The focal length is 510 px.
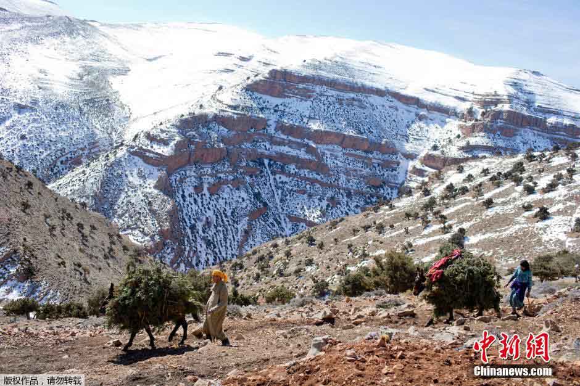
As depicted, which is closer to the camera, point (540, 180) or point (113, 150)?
point (540, 180)

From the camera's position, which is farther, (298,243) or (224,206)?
(224,206)

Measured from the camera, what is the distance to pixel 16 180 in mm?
36156

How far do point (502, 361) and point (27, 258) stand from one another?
2721 cm

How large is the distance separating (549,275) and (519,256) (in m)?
8.55

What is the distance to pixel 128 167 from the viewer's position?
70000 mm

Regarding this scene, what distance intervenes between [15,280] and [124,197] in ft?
130

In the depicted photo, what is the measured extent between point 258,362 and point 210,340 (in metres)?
2.94

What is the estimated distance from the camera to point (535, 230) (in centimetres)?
3462

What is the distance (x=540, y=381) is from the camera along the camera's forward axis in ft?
20.3

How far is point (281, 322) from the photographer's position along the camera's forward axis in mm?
13805

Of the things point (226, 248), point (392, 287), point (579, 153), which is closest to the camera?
point (392, 287)

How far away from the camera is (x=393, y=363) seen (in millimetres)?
6855

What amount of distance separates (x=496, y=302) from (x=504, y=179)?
40796 mm

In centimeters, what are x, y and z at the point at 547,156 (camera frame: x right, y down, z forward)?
(2696, -384, 5362)

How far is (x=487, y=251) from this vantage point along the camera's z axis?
33500mm

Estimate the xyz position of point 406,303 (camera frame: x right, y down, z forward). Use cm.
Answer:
(359, 340, 1574)

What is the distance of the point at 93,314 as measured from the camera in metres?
23.1

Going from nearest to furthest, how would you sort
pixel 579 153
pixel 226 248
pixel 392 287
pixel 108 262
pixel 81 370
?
1. pixel 81 370
2. pixel 392 287
3. pixel 108 262
4. pixel 579 153
5. pixel 226 248

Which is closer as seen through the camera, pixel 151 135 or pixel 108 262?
pixel 108 262

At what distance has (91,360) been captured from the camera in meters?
11.0

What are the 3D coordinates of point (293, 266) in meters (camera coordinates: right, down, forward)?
(0.30, 6.38, 44.72)

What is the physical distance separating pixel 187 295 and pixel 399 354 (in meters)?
6.35
